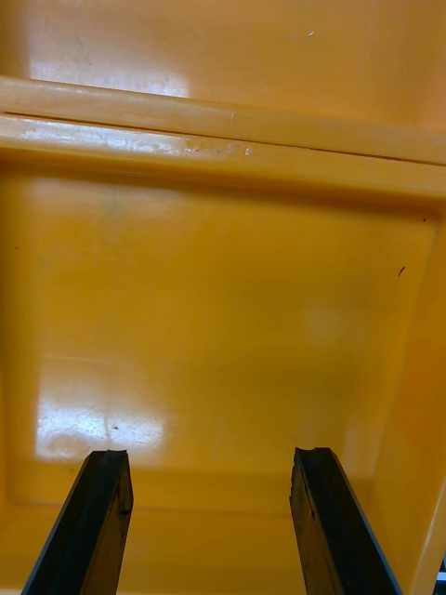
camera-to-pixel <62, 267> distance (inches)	10
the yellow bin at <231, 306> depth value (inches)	10
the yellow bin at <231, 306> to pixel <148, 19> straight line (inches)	7
